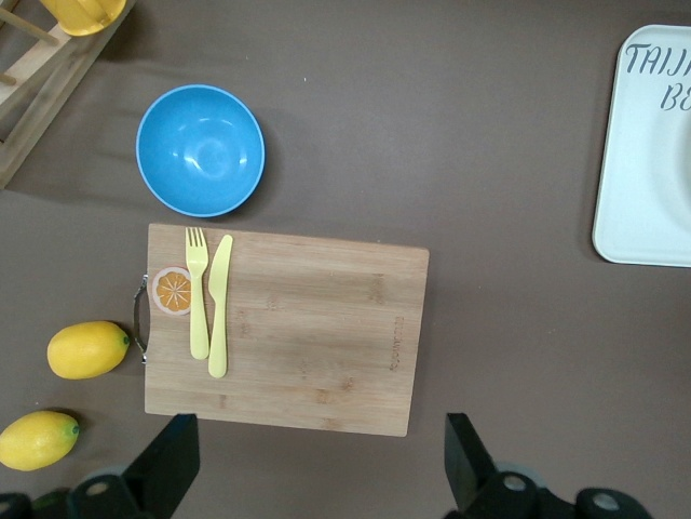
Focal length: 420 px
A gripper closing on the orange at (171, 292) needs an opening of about 4.5 centimeters.
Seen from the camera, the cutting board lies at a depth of 49.8 centimeters.
